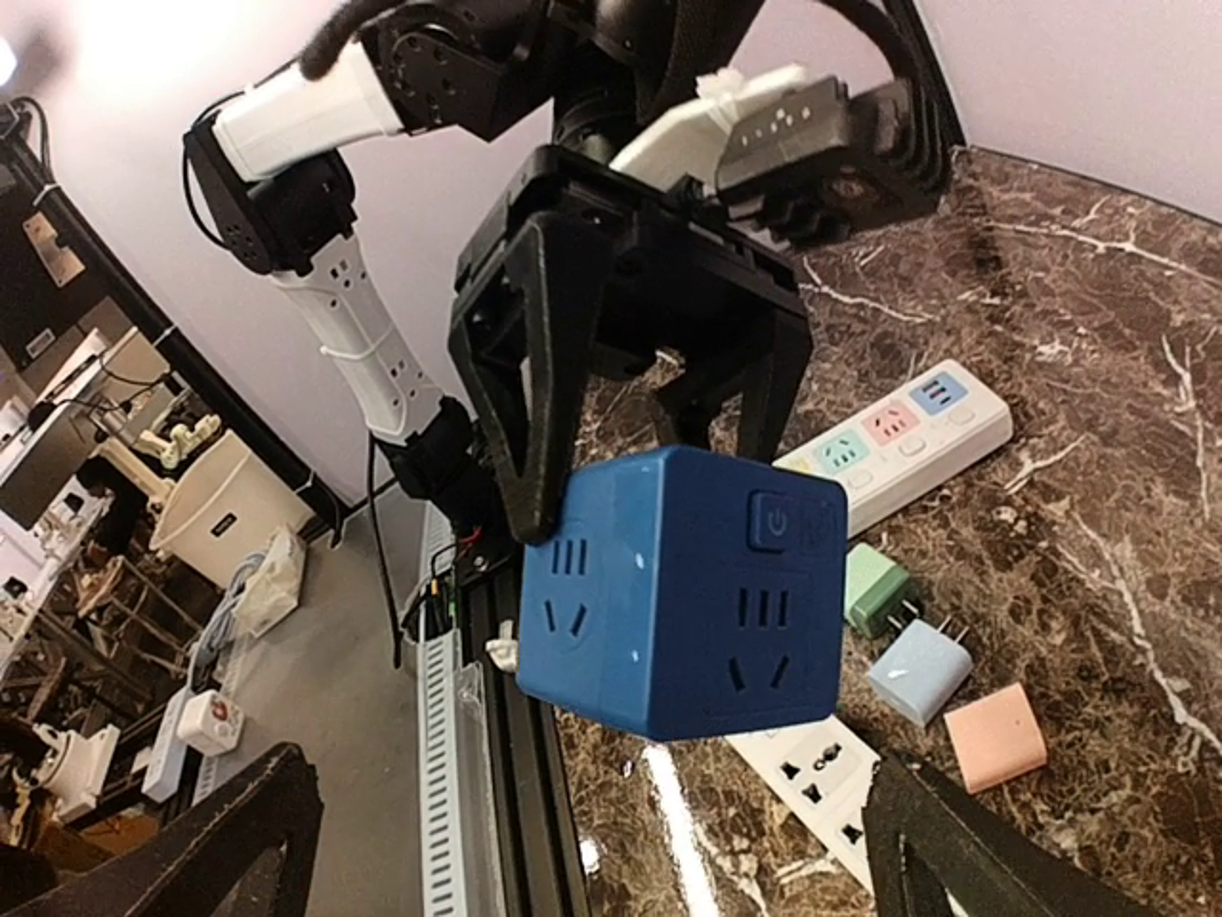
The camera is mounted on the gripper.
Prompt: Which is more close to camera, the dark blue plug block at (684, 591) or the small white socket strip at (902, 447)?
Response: The dark blue plug block

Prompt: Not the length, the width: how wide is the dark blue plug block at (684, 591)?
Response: 7.9cm

